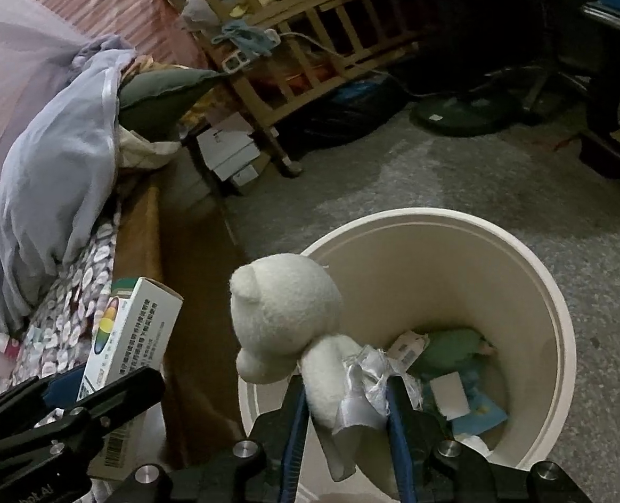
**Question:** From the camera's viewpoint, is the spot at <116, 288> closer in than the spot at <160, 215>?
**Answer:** yes

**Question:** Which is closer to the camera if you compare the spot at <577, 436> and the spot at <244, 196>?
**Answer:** the spot at <577, 436>

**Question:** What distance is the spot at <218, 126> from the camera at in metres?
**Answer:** 1.213 metres

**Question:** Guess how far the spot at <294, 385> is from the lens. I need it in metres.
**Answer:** 0.106 metres

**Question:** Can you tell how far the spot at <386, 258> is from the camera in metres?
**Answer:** 0.321 metres

